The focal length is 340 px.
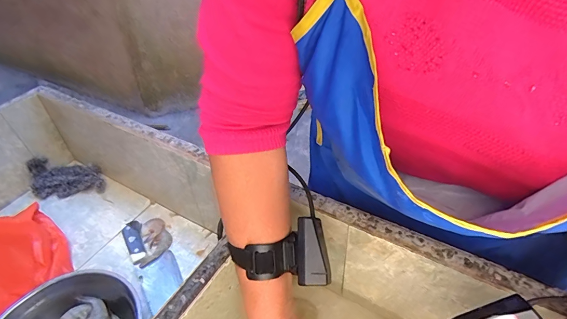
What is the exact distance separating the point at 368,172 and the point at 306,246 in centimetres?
13.2

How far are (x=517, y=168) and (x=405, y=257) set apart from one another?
22.8cm

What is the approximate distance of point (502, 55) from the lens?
17.5cm

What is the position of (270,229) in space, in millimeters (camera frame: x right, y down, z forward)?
(-13, 71, 348)

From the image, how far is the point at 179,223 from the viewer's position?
0.689 meters

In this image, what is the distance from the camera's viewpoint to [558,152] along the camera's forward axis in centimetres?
18.8

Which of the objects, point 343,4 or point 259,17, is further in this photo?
point 259,17

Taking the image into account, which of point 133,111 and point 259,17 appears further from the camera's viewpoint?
point 133,111

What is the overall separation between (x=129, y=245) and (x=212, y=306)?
12.39 inches

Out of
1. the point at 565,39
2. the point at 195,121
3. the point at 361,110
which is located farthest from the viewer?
the point at 195,121

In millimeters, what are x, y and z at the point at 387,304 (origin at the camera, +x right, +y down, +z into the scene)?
(145, 202, 480)

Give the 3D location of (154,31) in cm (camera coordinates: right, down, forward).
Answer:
(-69.0, -68.4, 184.0)

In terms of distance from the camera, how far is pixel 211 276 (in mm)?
388

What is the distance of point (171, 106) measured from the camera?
215.3 centimetres

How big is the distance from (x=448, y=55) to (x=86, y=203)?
2.590 feet

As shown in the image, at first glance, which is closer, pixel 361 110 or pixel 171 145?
pixel 361 110

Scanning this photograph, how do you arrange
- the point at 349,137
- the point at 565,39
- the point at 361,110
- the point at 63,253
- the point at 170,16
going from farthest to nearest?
1. the point at 170,16
2. the point at 63,253
3. the point at 349,137
4. the point at 361,110
5. the point at 565,39

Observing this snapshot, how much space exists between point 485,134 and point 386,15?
90mm

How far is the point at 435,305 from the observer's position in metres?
0.424

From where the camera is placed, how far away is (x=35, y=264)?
0.615 meters

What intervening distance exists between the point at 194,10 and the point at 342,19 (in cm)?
196.6

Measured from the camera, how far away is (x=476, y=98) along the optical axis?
0.190 metres

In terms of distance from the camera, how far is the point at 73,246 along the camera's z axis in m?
0.666
